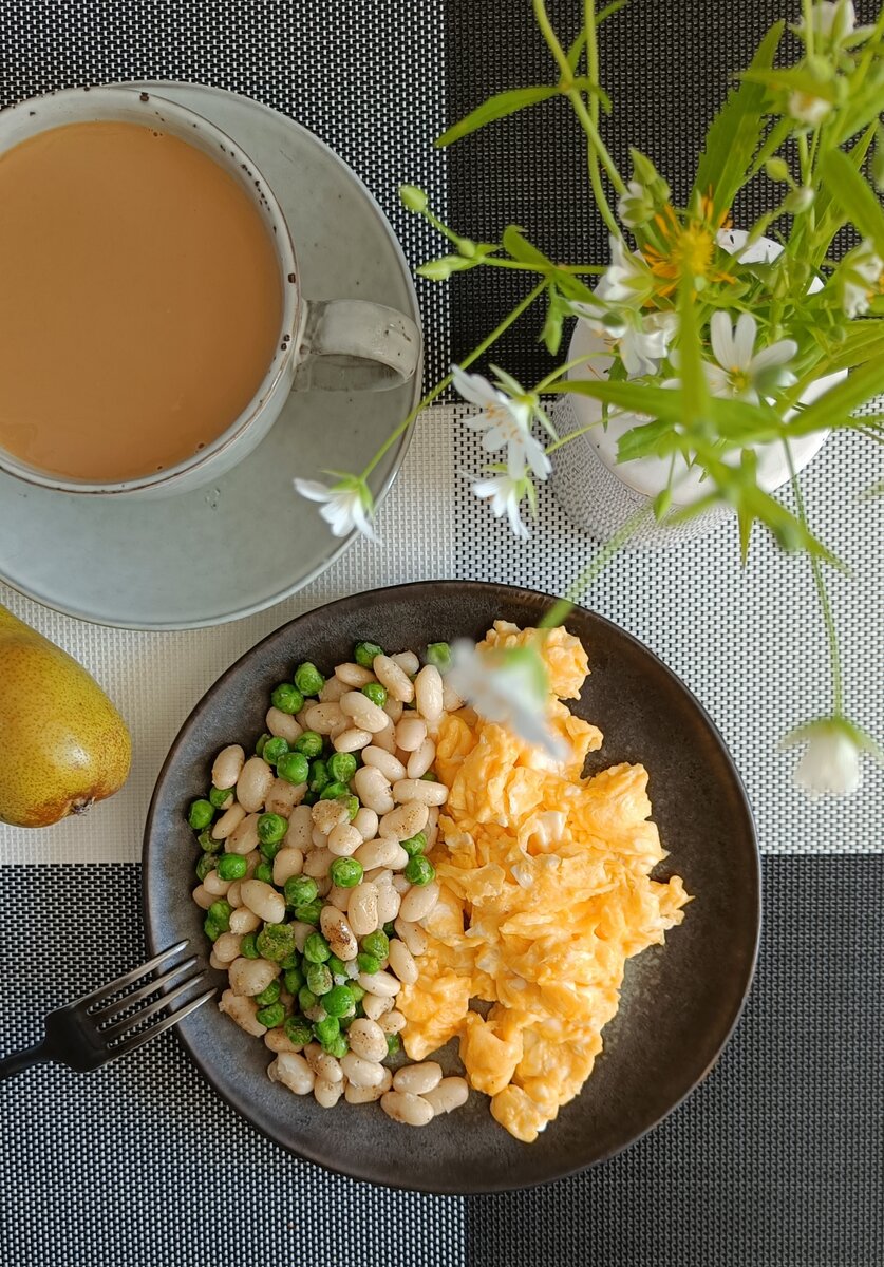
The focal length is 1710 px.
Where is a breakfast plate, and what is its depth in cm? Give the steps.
Position in the image: (655, 982)
Endpoints: (229, 673), (700, 1078)
Apparent size = sqrt((700 - 229)^2 + (1078 - 673)^2) = 621 px
Actual size ≈ 19.6 cm
Depth = focal length * actual size / apparent size = 1710 * 19.6 / 621 = 54.0 cm
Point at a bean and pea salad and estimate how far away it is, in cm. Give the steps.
Position in the image: (332, 876)
Endpoints: (324, 1104), (358, 645)
Apparent size = sqrt((358 - 324)^2 + (1104 - 645)^2) = 460 px
Actual size ≈ 14.5 cm
Depth = focal length * actual size / apparent size = 1710 * 14.5 / 460 = 53.9 cm
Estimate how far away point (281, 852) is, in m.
0.539
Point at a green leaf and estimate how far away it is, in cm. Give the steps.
Position in the image: (736, 131)
Endpoints: (716, 211), (779, 21)
Apparent size = sqrt((779 - 716)^2 + (211 - 21)^2) = 200 px
Actual size ≈ 4.7 cm
Depth = focal length * actual size / apparent size = 1710 * 4.7 / 200 = 40.2 cm
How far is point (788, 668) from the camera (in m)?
0.557
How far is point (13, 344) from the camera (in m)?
0.454
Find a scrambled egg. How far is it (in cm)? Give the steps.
Position in the image: (534, 902)
Endpoints: (515, 1134), (558, 628)
Apparent size = sqrt((558 - 515)^2 + (1134 - 628)^2) = 508 px
Actual size ≈ 15.8 cm
Depth = focal length * actual size / apparent size = 1710 * 15.8 / 508 = 53.2 cm
